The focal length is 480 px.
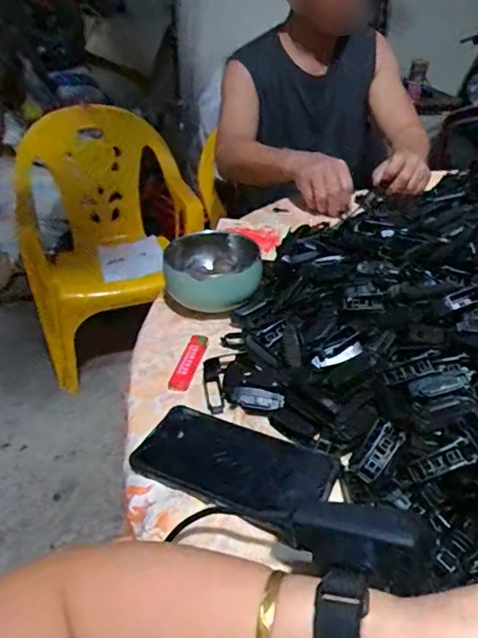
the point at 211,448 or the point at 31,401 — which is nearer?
the point at 211,448

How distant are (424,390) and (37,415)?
1425mm

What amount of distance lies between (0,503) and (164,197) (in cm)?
119.8

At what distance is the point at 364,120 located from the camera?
3.955 feet

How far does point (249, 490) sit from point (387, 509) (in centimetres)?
10.4

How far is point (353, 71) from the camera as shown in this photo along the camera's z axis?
1.145 meters

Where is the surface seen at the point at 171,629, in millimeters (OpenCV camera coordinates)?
(-37, 168, 261)

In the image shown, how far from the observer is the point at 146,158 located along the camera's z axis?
5.477 feet

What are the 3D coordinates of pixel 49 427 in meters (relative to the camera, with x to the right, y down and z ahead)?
(-0.591, 0.340, 1.501)

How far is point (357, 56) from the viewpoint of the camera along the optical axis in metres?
1.128

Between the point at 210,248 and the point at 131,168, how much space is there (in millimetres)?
1240

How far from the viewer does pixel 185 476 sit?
15.57 inches

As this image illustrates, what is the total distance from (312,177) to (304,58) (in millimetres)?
444

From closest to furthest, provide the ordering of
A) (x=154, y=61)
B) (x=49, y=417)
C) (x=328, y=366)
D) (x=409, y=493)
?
(x=409, y=493), (x=328, y=366), (x=49, y=417), (x=154, y=61)

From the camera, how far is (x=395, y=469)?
0.370 metres

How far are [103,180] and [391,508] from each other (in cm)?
161.8

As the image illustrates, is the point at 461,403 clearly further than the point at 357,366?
No

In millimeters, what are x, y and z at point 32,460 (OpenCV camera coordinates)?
(-602, 412, 1399)

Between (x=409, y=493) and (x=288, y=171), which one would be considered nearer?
(x=409, y=493)

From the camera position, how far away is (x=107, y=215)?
1.836 m

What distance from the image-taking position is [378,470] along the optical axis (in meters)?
0.375

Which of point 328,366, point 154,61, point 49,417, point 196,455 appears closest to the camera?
point 196,455

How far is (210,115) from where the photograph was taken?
6.404ft
